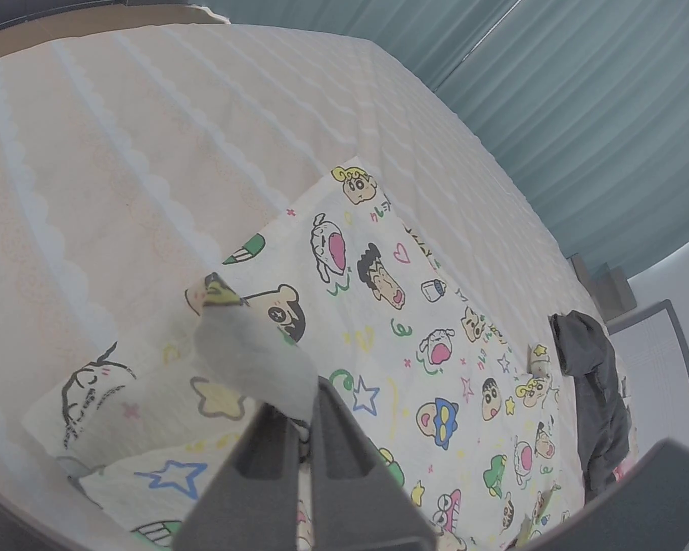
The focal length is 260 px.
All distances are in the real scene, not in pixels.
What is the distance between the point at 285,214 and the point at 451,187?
36.7 cm

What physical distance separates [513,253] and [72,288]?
664 mm

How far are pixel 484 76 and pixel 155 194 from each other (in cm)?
138.8

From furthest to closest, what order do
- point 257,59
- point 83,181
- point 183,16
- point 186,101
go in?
point 183,16
point 257,59
point 186,101
point 83,181

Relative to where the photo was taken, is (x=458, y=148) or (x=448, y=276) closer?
(x=448, y=276)

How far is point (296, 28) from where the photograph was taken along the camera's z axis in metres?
1.025

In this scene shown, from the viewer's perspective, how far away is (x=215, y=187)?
170 millimetres

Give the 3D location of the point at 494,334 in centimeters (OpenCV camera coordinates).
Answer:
(18.6, 7.6, 30.9)

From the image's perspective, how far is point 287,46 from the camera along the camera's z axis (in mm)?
364

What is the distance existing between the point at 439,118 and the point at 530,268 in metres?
0.493

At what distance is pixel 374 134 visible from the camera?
1.172 ft

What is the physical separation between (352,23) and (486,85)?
71.7 cm

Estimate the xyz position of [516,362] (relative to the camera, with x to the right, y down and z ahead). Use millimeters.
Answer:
(234, 121, 324)

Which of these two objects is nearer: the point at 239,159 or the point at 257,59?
the point at 239,159

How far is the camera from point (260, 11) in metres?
0.991

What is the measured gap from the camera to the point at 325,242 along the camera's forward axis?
192mm

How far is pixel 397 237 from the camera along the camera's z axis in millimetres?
266

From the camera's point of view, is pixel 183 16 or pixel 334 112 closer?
pixel 334 112

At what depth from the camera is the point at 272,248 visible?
0.575 feet

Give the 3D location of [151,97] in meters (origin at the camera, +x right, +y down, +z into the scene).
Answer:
(-0.170, -0.158, 0.162)

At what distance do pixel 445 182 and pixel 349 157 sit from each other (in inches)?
9.24

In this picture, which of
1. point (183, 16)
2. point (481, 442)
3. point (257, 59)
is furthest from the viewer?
point (183, 16)

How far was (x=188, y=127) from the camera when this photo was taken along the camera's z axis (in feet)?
0.574
